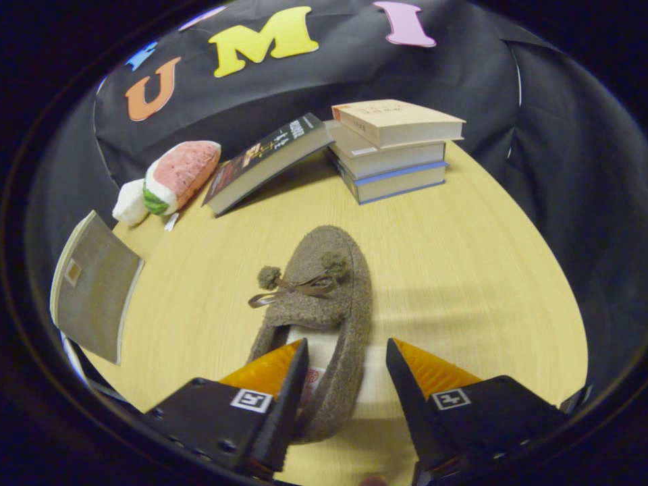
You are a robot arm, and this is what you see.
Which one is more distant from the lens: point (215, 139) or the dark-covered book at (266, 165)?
point (215, 139)
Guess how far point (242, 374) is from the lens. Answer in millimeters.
88 millimeters
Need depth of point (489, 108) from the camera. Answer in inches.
17.5 inches
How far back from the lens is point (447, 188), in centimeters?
32.0 centimeters
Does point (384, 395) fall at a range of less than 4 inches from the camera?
no
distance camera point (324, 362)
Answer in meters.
0.155 meters
